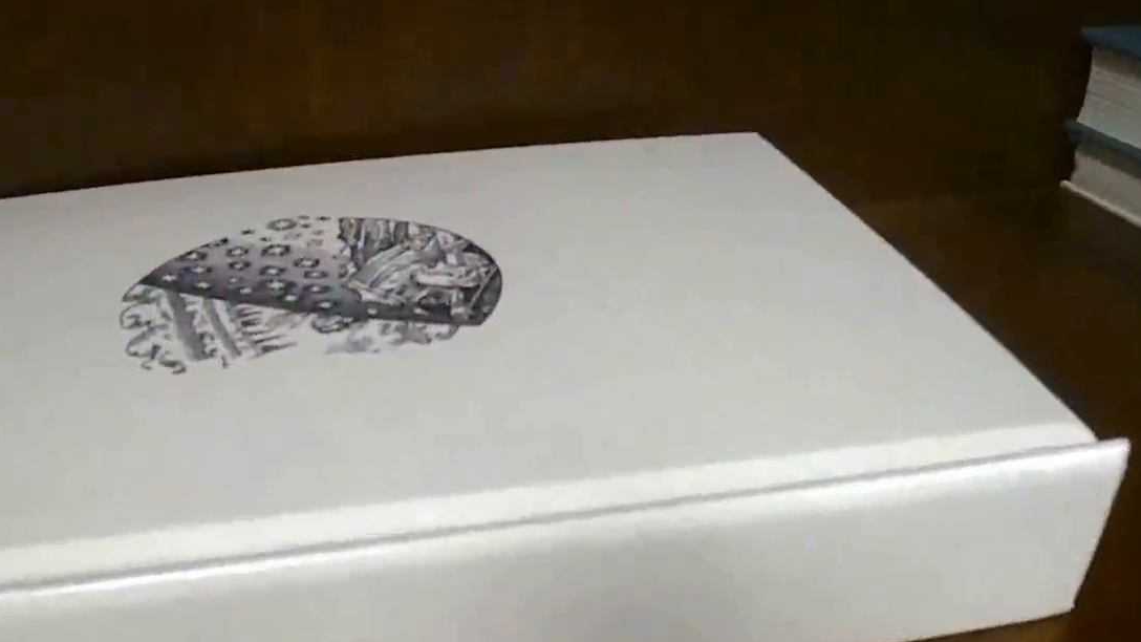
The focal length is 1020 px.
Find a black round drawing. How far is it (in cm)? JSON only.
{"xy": [335, 283], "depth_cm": 19.4}
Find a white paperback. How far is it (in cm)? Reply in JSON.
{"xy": [232, 456], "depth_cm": 14.2}
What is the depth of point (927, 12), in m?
0.287
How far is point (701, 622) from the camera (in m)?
0.145
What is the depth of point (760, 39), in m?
0.281
